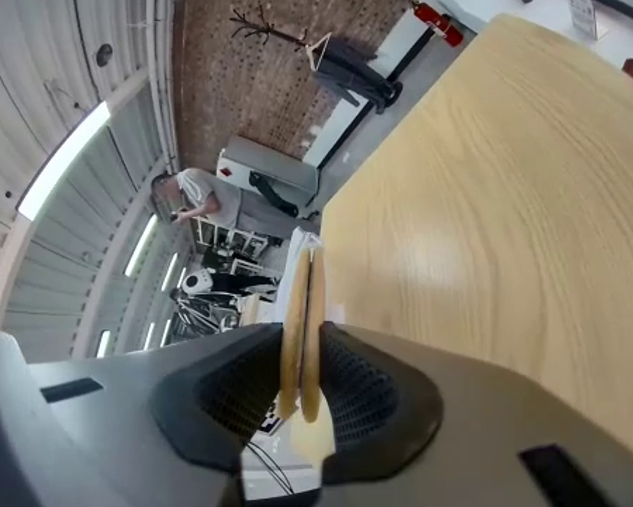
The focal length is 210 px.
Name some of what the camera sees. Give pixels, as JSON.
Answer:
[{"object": "footwear", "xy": [303, 279]}]

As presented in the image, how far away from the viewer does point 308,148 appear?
3.037m

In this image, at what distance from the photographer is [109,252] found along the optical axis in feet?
8.732

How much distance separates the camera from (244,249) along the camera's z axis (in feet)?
18.791

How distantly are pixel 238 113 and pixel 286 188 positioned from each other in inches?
52.45

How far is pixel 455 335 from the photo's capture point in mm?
192

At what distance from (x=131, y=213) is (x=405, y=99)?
4408mm

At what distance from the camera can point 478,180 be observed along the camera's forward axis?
198mm

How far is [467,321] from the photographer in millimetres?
184

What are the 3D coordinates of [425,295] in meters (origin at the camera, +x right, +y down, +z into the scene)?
(0.127, 0.051, 0.238)

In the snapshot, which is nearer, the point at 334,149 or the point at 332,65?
the point at 332,65

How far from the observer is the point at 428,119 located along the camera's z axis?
0.287 m

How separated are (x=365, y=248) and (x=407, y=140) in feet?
0.695

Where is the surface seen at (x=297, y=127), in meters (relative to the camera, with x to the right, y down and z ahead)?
(-0.258, -1.787, 2.687)

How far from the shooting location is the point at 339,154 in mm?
2830

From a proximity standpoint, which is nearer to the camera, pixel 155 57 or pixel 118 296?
pixel 155 57

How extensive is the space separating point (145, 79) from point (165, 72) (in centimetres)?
28.5

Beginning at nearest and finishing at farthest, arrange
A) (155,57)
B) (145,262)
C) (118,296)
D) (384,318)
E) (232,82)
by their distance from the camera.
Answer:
(384,318)
(155,57)
(232,82)
(118,296)
(145,262)
